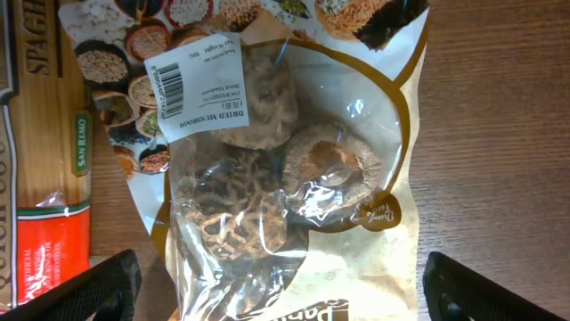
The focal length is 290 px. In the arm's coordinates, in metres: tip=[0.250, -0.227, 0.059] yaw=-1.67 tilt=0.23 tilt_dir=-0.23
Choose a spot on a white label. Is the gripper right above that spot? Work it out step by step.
White label: pixel (194, 72)
Going straight down, the gripper lands at: (280, 219)
Gap right in the picture ≈ -0.037 m
Gap up in the picture ≈ 0.066 m
Picture right, in the arm's axes = (cos(yaw), sin(yaw)) = (cos(-1.67), sin(-1.67)) = (-0.099, -0.995)
Picture up, in the arm's axes = (-sin(yaw), cos(yaw)) = (0.995, -0.099)
Move = gap right × picture right + gap up × picture up = -0.037 × (-0.099, -0.995) + 0.066 × (0.995, -0.099) = (0.069, 0.030) m
New position = tip + move = (0.250, -0.227) + (0.069, 0.030) = (0.319, -0.197) m
Length of the move = √(0.069² + 0.030²) = 0.075 m
Lined up (within 0.02 m)? 0.075 ≥ 0.02, so no
